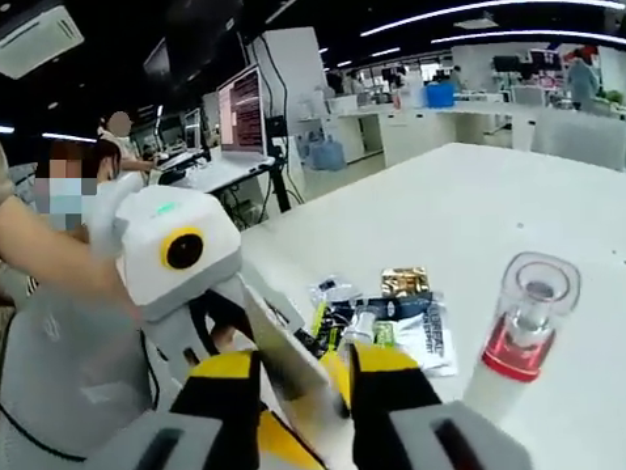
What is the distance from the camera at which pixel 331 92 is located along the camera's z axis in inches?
153.70

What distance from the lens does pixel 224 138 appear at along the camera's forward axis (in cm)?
82.0

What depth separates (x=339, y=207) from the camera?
0.637 meters

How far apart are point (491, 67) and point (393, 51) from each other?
204.3 centimetres

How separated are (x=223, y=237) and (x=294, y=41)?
5.080 metres

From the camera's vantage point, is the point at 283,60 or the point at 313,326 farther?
the point at 283,60

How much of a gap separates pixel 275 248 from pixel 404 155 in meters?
2.628

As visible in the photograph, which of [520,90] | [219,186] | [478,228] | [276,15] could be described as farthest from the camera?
[276,15]

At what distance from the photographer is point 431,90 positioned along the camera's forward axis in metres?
2.376

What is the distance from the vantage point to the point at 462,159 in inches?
30.56

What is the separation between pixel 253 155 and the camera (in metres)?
0.666

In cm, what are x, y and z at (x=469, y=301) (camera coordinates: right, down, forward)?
(19.1, 8.3, 29.0)

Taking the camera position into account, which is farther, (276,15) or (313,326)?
(276,15)

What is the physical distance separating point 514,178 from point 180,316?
75.7 cm

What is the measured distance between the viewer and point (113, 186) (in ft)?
0.413

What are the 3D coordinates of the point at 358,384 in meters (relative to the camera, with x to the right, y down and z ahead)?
(0.015, 0.051, 0.082)

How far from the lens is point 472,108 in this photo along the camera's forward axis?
2.119 metres

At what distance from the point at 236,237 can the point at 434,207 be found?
1.556ft

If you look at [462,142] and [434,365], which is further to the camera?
[462,142]

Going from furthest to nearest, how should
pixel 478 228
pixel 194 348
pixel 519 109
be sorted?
pixel 519 109
pixel 478 228
pixel 194 348

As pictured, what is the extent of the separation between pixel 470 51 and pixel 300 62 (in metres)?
3.402

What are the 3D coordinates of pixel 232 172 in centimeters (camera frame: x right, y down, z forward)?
(-19.6, -15.3, 63.9)

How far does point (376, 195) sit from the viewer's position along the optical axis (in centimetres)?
65.5
